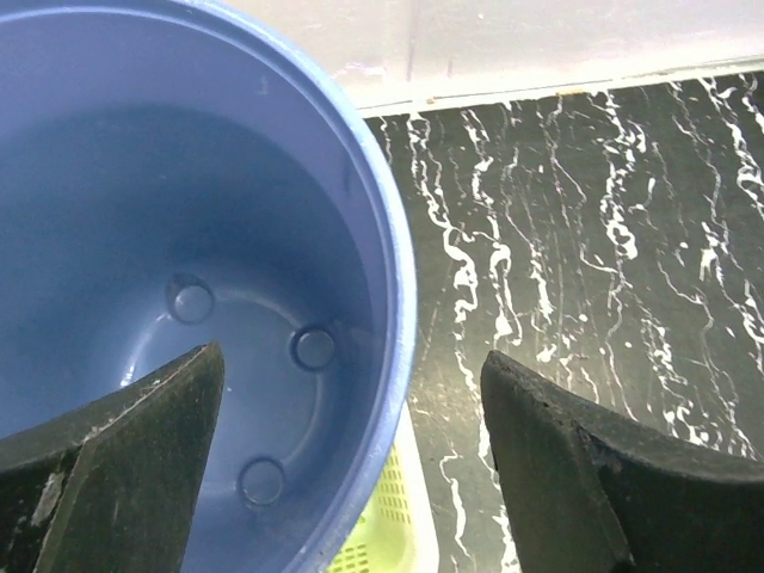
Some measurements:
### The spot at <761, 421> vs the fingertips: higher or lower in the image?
Lower.

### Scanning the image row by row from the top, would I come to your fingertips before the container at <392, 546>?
Yes.

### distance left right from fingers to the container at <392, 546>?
Right: 2.8 centimetres.

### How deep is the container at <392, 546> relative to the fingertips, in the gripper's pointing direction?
1.8 centimetres.

